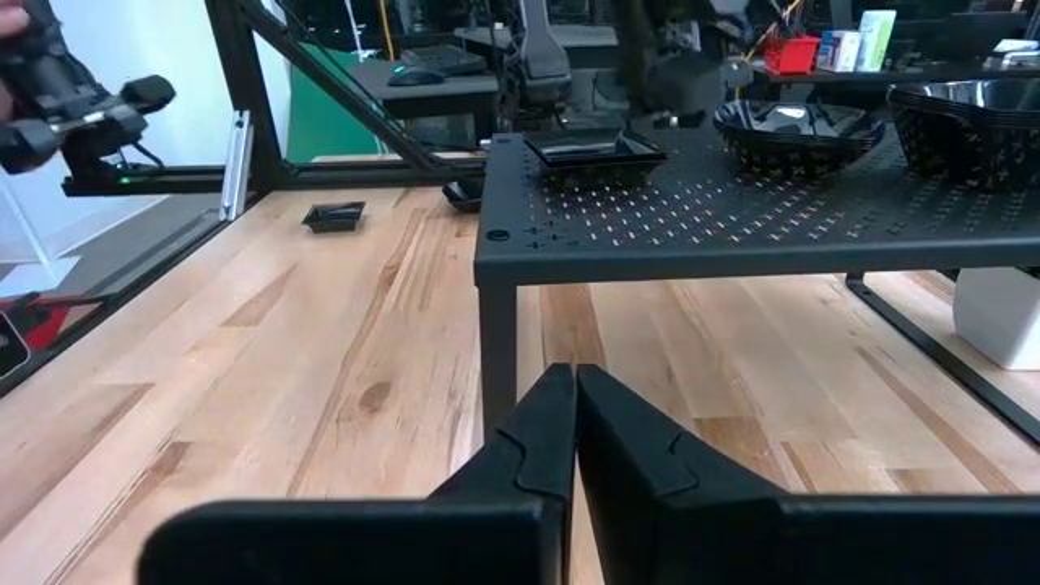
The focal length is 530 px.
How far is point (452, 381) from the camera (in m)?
0.35
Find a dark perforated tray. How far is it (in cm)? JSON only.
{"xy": [712, 221], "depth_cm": 22.0}
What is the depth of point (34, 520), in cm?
25.7
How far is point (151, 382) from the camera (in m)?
0.35
